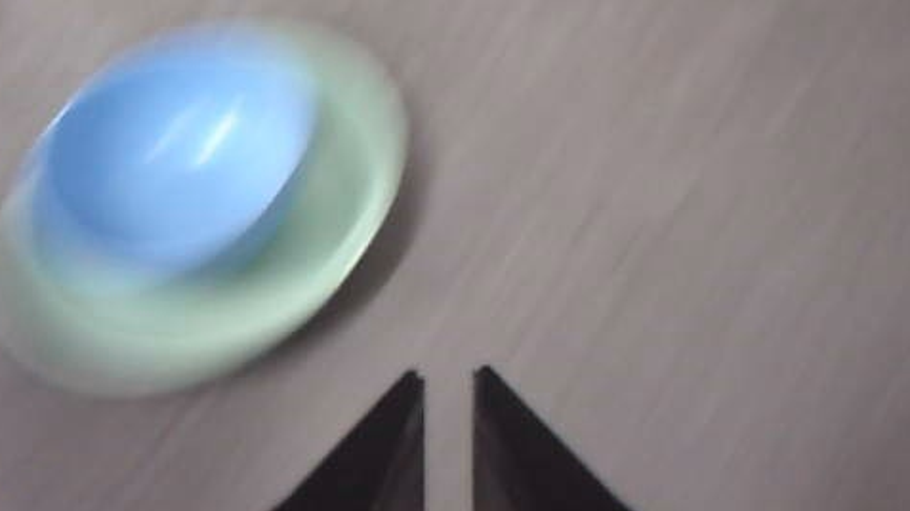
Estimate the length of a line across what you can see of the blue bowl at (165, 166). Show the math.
Real span ~ 13.0 cm
Edge pixels: (32, 159), (307, 147)
Span in the image = sqrt((307 - 32)**2 + (159 - 147)**2) = 275 px
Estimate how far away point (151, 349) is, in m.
0.42
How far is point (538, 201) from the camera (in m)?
0.45
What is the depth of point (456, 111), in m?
0.49
